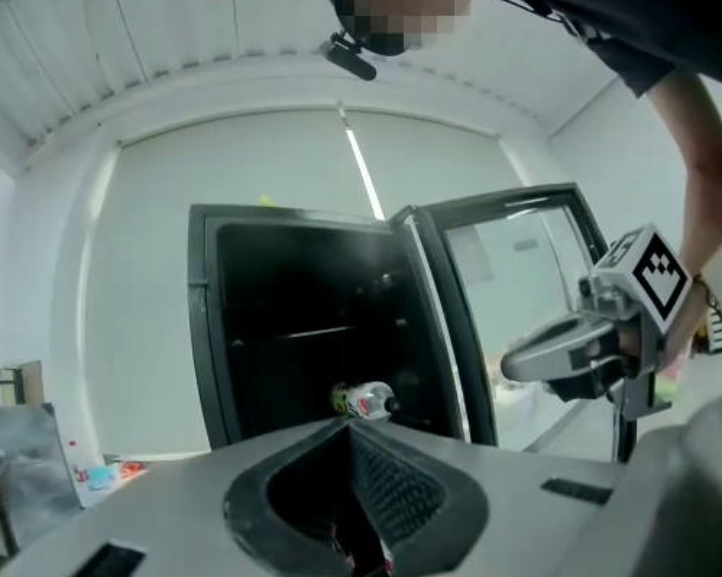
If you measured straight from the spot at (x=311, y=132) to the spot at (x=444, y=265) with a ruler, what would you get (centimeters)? It's about 140.7 cm.
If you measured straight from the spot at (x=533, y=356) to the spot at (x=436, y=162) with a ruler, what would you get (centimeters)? It's about 166.8 cm.
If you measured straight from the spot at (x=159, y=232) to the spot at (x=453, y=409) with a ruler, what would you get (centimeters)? It's about 141.1 cm.
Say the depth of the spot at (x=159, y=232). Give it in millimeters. Maybe 864 mm.
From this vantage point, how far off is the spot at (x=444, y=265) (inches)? It's 14.8 in away.
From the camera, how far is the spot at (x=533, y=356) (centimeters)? Looks like 15.7 cm.
